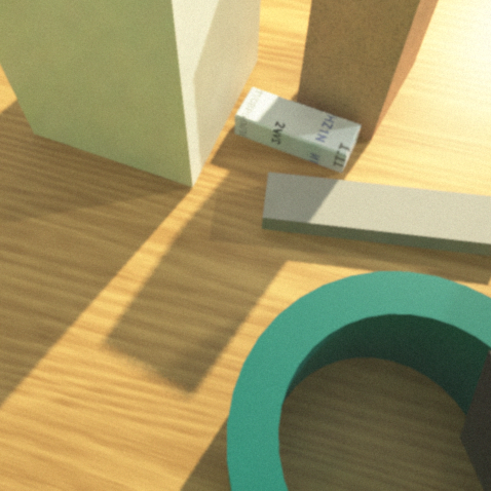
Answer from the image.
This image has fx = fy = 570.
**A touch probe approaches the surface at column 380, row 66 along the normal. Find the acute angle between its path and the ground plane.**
roughly 0°

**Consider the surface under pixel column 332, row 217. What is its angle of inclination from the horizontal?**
roughly 0°

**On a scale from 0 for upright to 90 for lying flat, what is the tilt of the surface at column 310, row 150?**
roughly 0°

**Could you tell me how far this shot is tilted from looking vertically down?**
roughly 27°

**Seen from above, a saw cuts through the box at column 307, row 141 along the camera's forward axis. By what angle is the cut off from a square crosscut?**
roughly 25°

